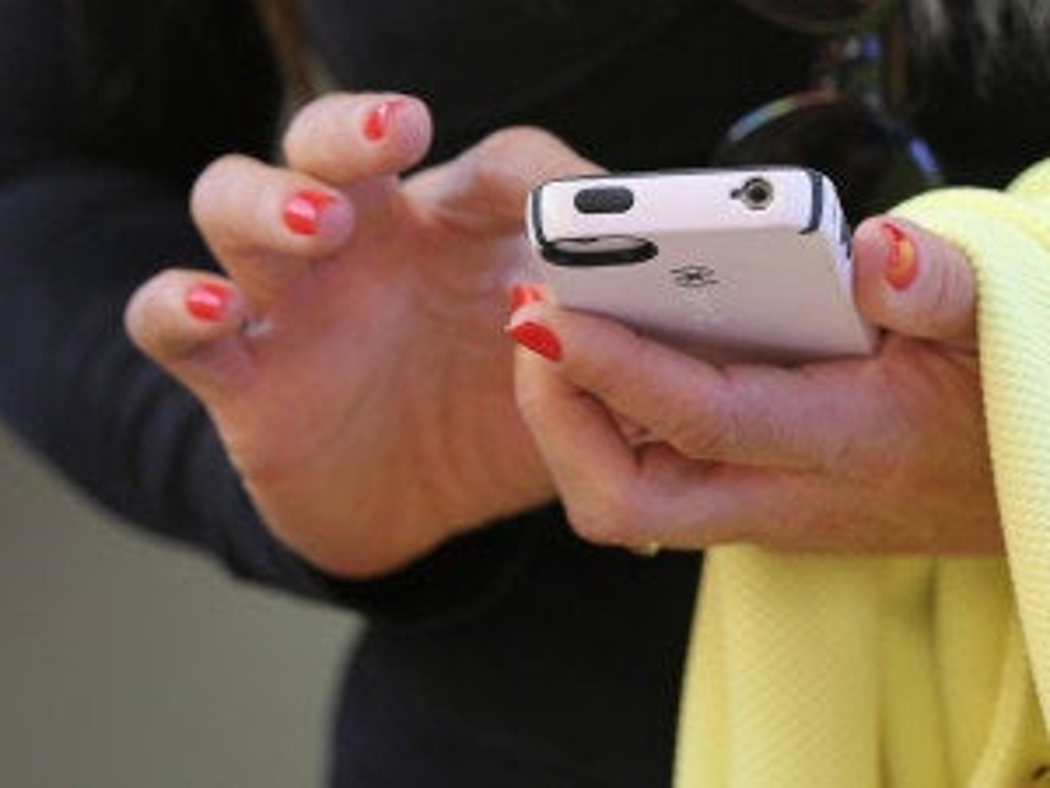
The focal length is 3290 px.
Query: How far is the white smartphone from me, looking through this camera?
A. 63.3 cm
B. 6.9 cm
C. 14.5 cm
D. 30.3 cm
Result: A.
